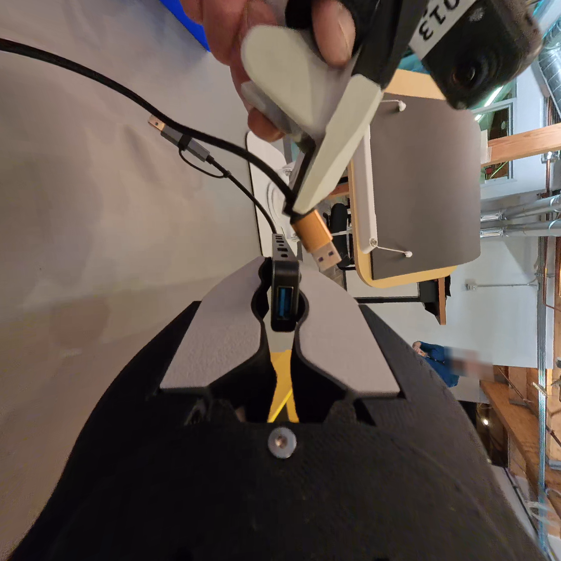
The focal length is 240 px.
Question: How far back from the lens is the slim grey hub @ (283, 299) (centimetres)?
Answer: 9.0 cm

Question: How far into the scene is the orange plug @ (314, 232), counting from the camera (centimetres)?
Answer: 11.8 cm

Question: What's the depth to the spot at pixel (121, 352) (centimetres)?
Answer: 18.6 cm

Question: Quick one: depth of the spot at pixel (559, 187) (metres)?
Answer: 2.896 m

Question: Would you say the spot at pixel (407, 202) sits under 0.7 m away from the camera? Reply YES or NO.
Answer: YES

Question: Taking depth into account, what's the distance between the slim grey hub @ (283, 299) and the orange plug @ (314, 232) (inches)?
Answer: 1.7 in

